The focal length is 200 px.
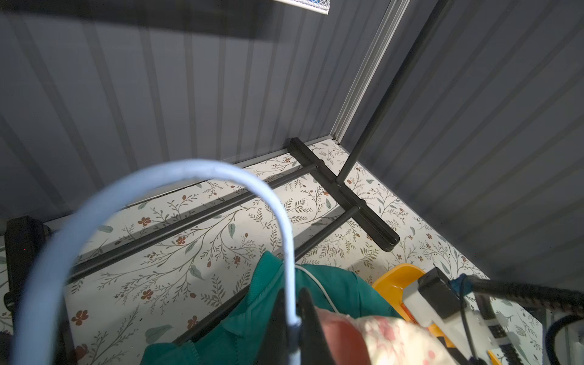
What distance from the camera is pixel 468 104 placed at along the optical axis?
0.505 m

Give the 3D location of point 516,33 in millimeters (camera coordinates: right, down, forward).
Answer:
(463, -287, 420)

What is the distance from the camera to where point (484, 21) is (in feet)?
1.466

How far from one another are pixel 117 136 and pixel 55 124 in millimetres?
68

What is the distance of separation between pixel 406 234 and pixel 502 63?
0.415 m

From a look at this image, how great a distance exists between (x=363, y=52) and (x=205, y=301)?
0.702 metres

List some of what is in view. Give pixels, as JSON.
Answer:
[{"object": "light-blue hanger", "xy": [239, 177]}]

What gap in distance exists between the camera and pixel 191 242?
0.376 m

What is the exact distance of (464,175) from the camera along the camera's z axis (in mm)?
552

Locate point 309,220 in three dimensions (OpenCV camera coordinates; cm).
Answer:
(4.2, 8.5, 49.0)

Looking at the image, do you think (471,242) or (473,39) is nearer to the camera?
(473,39)

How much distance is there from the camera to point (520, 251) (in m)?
0.516

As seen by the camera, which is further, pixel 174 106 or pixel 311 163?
pixel 311 163

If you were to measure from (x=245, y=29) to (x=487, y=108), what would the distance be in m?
0.565

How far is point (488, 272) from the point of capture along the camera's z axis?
579 millimetres

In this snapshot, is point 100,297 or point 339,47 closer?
point 100,297

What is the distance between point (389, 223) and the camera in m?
0.555

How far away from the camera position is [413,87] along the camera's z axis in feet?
1.901
